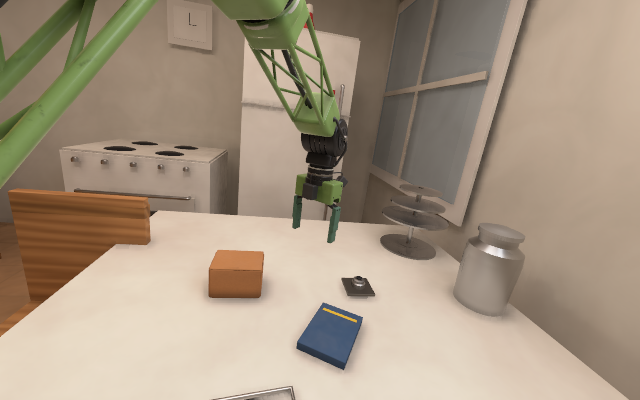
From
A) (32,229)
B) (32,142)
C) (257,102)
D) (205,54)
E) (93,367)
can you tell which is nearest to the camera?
(32,142)

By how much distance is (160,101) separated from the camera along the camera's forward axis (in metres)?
2.469

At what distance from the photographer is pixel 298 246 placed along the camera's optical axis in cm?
123.7

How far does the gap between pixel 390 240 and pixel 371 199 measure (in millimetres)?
1502

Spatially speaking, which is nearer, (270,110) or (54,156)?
(270,110)

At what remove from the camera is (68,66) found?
16.4 centimetres

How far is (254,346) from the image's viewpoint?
0.678 metres

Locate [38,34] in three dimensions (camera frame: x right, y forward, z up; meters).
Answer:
(-0.211, 0.201, 0.124)

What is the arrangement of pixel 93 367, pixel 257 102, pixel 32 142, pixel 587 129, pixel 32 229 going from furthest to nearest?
1. pixel 257 102
2. pixel 32 229
3. pixel 587 129
4. pixel 93 367
5. pixel 32 142

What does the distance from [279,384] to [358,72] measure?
2696 millimetres

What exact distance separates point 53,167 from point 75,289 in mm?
2519

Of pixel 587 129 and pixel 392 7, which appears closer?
pixel 587 129

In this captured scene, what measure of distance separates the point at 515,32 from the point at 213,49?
228.0 centimetres

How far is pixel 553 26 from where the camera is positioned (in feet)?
3.530

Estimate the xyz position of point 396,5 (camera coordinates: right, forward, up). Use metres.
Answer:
(0.722, 2.527, 1.836)

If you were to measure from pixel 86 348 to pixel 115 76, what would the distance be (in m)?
2.586

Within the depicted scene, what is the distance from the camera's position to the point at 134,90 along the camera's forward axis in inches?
94.98

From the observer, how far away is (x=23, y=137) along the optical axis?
148mm

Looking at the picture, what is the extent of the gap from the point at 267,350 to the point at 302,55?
5.666ft

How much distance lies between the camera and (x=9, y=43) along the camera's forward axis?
7.164 ft

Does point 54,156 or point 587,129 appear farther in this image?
point 54,156

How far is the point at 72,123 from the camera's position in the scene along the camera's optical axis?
95.12 inches

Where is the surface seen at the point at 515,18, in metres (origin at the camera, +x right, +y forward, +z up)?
(0.874, 1.197, 0.811)
